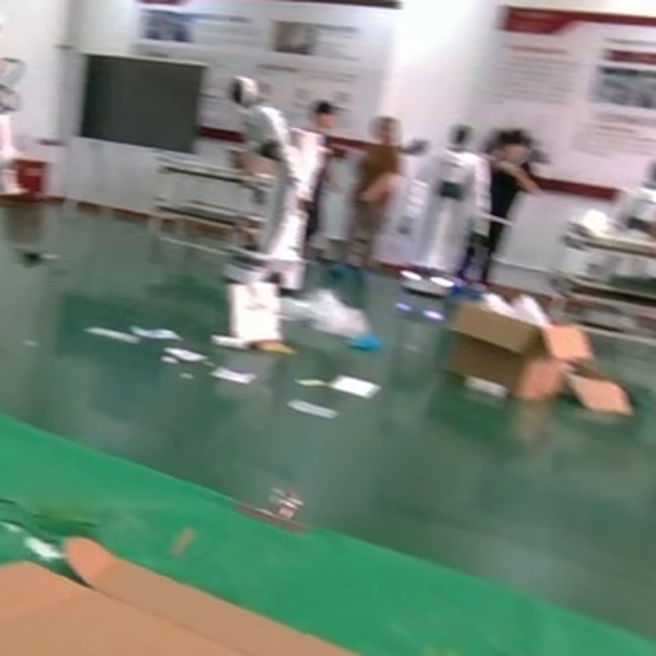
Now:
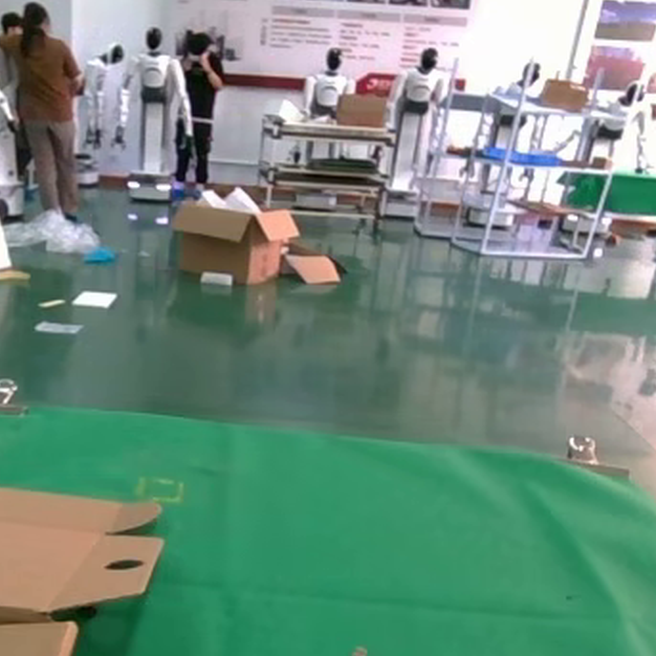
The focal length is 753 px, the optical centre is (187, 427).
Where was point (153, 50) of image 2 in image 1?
[457, 146]
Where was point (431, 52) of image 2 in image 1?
out of view
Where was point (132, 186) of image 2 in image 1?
[409, 276]
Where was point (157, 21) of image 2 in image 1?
[467, 119]
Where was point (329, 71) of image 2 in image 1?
[651, 184]
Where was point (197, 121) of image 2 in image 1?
[494, 220]
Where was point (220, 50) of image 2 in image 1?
[530, 152]
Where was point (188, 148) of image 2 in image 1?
[472, 245]
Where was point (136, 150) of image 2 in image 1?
[420, 241]
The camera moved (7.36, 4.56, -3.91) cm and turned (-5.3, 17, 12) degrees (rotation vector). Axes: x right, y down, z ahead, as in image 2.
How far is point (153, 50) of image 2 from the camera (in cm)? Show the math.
In image 1: (457, 146)
Lens distortion: small
Without the rotation = (457, 146) rotated by (5.3, -17, -12) degrees = (160, 52)
Disparity in x = 160 - 153 = 7 px, too small to triangulate
Depth by eye: about 532.4 cm
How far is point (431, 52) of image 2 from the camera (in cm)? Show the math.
In image 1: out of view, so can't triangulate
Depth by eye: about 515.0 cm
